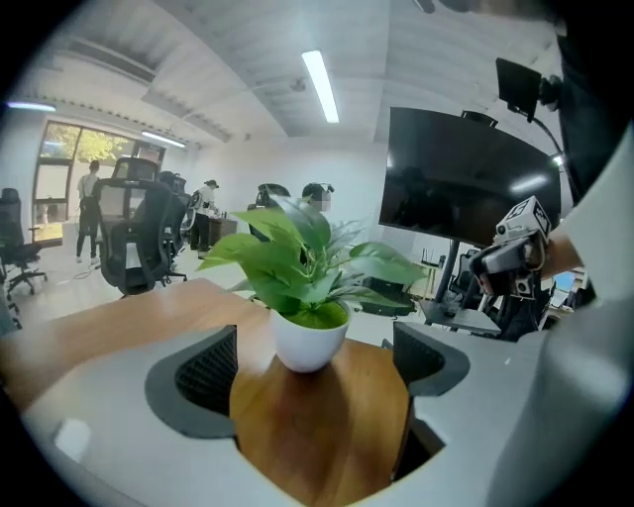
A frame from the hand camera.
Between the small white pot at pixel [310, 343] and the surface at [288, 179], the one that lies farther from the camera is the surface at [288, 179].
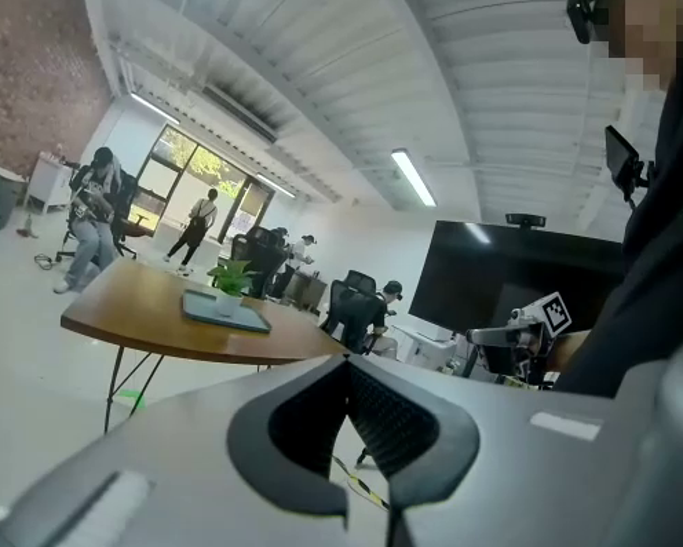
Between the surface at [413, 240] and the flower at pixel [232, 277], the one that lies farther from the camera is the surface at [413, 240].
